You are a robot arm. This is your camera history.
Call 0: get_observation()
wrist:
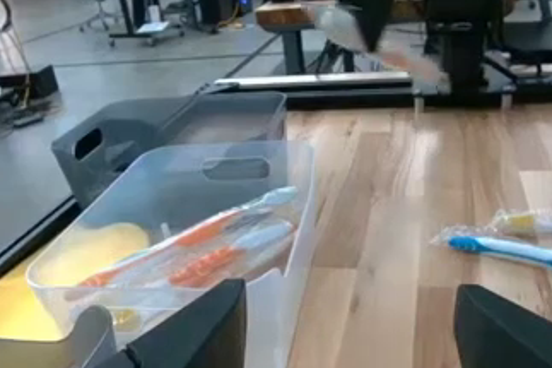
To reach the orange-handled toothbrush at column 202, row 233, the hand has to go left.
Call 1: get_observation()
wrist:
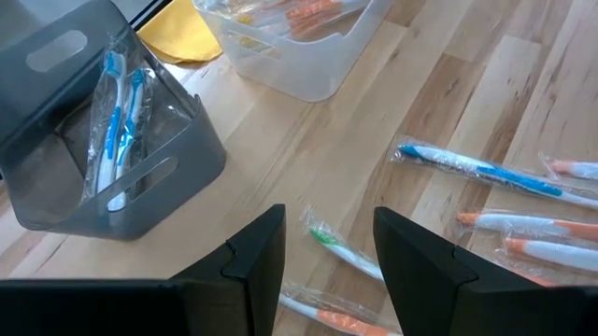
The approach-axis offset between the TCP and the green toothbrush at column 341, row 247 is 4.0 inches.
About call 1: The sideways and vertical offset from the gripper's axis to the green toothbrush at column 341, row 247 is 0.8 inches right and 3.1 inches down.
